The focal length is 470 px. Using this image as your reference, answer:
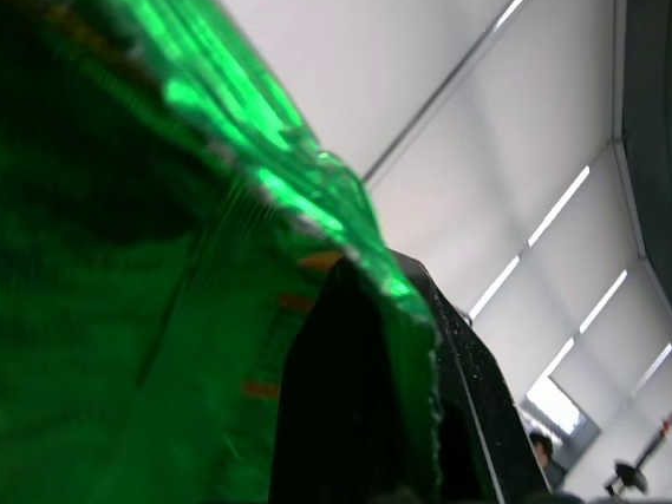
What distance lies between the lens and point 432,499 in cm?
5.8

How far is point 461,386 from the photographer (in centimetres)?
6.5

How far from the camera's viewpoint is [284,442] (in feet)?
0.200

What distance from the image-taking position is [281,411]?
0.064 metres
